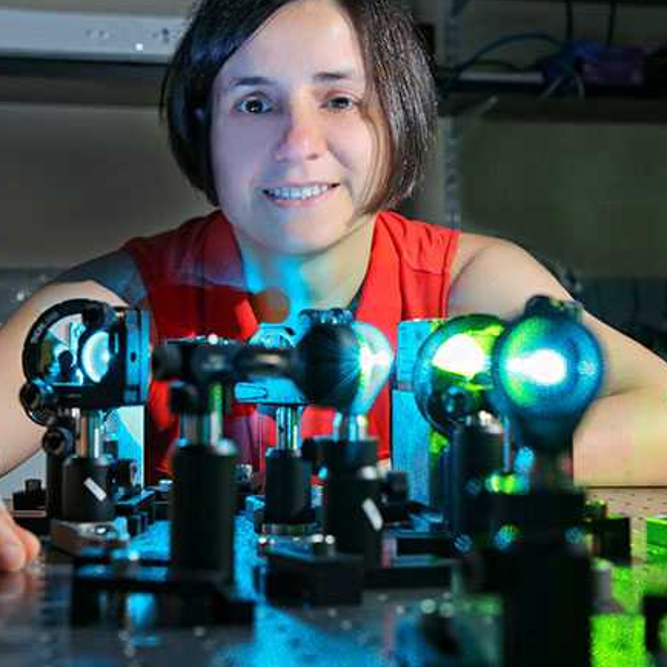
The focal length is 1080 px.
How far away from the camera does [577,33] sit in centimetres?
318

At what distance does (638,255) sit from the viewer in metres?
3.24

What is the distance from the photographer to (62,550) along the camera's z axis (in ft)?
2.95

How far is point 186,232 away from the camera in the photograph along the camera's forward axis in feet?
5.62

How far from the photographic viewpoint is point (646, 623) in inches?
23.2

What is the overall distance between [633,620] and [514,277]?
1012 mm

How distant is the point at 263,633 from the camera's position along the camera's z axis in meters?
0.64

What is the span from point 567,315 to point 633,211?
2.76 metres

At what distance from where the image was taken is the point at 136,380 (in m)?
0.89

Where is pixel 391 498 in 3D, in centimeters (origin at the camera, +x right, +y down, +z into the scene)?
(5, 13, 86)

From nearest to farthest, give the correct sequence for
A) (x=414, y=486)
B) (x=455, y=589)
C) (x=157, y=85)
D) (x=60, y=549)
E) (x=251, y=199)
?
(x=455, y=589)
(x=60, y=549)
(x=414, y=486)
(x=251, y=199)
(x=157, y=85)

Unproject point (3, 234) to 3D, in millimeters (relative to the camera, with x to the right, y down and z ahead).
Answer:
(-894, -269, 2940)

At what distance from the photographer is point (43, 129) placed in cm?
294

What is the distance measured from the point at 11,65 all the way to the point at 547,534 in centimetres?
225

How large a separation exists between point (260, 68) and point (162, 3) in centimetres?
161

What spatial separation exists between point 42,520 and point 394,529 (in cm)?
32

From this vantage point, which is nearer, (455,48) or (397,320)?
(397,320)

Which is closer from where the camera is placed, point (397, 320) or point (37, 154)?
point (397, 320)

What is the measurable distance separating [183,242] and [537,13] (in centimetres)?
188

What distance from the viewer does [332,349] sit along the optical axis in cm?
77

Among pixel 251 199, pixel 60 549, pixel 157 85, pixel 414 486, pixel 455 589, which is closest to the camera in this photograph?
pixel 455 589

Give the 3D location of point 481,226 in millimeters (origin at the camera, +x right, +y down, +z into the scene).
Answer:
(431, -310, 3134)
